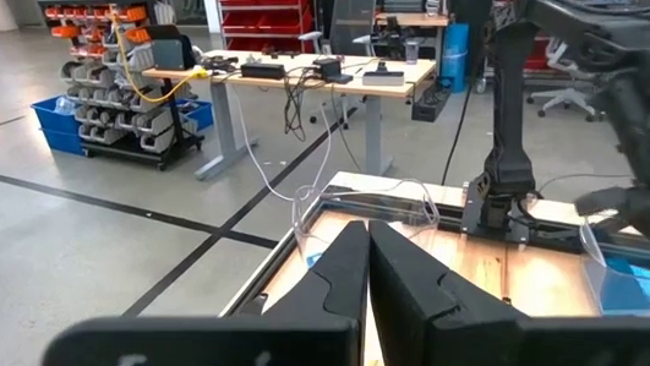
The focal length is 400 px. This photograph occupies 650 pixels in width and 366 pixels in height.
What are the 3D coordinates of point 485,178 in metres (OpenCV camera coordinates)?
(0.312, -0.010, 0.765)

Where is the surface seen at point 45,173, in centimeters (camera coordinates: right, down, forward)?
(-216.8, -7.7, 308.9)

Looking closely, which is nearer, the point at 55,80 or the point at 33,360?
the point at 33,360

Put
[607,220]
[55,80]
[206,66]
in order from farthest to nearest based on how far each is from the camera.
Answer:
[55,80] → [206,66] → [607,220]

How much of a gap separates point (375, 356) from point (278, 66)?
1.956 meters

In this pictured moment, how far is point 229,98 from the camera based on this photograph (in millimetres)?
3211

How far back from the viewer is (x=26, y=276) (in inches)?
81.50

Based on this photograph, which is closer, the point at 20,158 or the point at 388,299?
the point at 388,299

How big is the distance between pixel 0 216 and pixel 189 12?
4365 millimetres

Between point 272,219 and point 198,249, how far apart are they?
452mm

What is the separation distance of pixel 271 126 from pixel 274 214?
1.500 meters

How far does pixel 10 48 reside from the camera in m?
5.885

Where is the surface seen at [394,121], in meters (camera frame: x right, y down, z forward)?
(0.640, -0.563, 3.620)

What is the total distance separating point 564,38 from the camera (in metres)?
0.499

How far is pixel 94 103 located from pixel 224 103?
3.311 ft

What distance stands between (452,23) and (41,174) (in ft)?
13.202

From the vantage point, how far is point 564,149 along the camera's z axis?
9.863ft

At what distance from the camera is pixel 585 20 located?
46.7cm

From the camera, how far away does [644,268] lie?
681 mm

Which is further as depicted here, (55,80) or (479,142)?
(55,80)

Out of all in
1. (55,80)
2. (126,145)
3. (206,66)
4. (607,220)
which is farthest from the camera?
(55,80)

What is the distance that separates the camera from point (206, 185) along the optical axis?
2803 millimetres

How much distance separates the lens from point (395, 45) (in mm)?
2358
